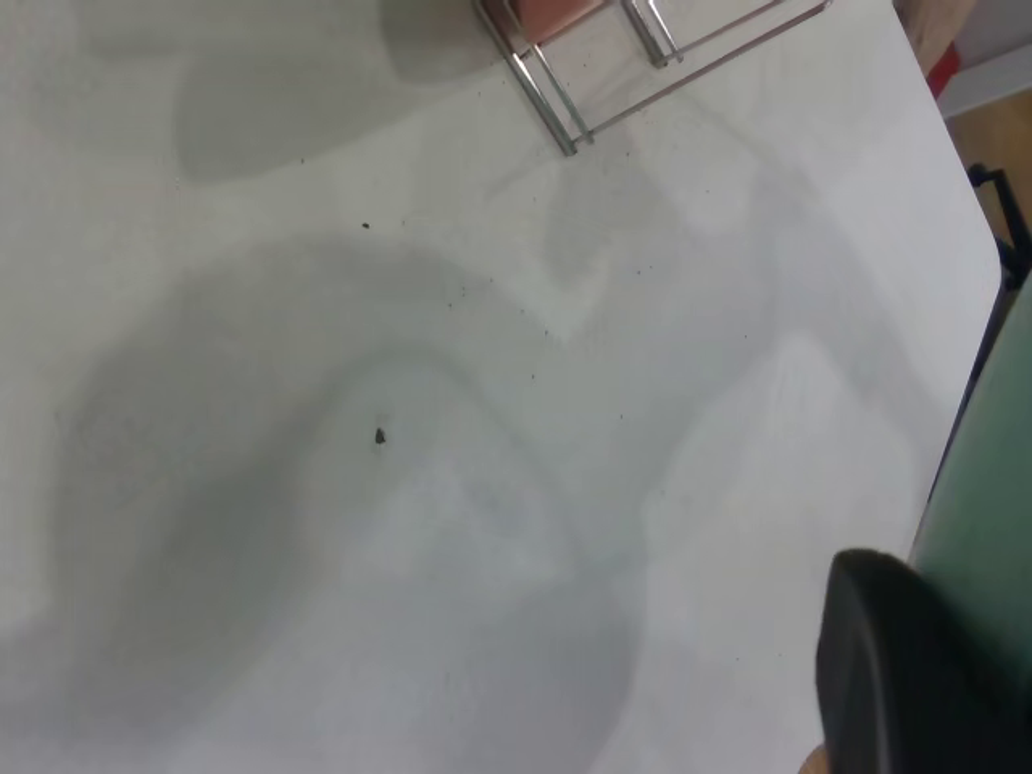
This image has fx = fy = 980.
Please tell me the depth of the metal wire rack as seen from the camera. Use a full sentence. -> Measured from the camera, the metal wire rack is 36.0 centimetres away.
